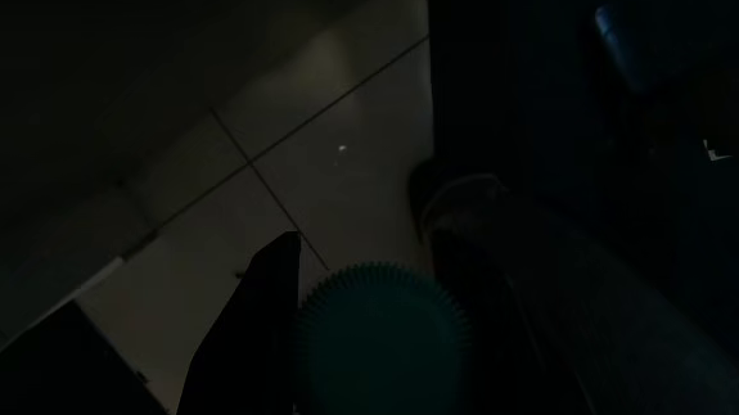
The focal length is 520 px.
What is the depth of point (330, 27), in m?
0.599
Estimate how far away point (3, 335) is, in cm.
38.6
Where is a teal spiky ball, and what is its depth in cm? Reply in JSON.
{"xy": [381, 333], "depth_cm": 7.5}
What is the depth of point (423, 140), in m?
0.621
